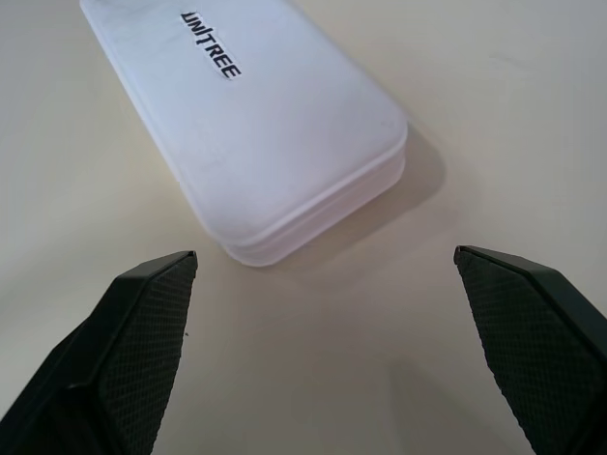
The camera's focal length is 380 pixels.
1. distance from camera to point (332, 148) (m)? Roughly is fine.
0.13 meters.
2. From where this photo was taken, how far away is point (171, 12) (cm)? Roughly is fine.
18 centimeters.
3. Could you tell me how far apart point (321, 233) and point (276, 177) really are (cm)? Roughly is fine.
3 centimeters.
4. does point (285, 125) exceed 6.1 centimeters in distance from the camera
Yes.
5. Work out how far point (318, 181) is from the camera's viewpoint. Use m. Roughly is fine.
0.13 meters.
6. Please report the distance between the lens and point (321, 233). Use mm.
151 millimeters.
